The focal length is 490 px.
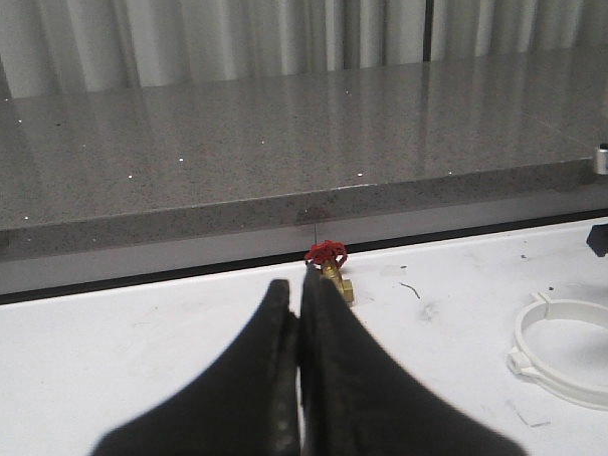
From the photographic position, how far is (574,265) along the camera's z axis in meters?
0.587

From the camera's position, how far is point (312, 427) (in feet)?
0.289

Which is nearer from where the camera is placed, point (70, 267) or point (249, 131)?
point (70, 267)

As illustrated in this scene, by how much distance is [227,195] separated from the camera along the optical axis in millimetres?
591

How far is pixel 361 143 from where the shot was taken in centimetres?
72.1

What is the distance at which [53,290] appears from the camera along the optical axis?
0.602m

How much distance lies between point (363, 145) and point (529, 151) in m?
0.221

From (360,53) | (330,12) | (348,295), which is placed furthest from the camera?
(360,53)

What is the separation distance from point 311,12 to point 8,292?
87.3 cm

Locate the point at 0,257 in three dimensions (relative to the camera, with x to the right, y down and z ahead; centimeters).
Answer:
(-34.3, 3.3, 56.5)

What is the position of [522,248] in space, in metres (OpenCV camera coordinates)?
(0.274, 0.025, 0.624)

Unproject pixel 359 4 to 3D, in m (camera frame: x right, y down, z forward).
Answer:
(0.129, -0.523, 1.132)

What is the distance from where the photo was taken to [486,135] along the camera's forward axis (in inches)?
28.24

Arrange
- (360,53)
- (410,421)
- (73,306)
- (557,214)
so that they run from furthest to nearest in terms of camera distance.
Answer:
(360,53) > (557,214) > (73,306) > (410,421)

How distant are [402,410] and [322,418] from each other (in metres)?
0.014

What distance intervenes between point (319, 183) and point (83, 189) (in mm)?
300

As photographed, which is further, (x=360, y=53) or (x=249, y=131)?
(x=360, y=53)

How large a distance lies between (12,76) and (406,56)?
89.8cm

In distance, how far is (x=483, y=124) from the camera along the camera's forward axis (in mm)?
758

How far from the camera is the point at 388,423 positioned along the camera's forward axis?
6.6 centimetres

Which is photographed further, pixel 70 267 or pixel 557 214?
pixel 557 214

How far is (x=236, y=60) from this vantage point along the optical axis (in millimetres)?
1140
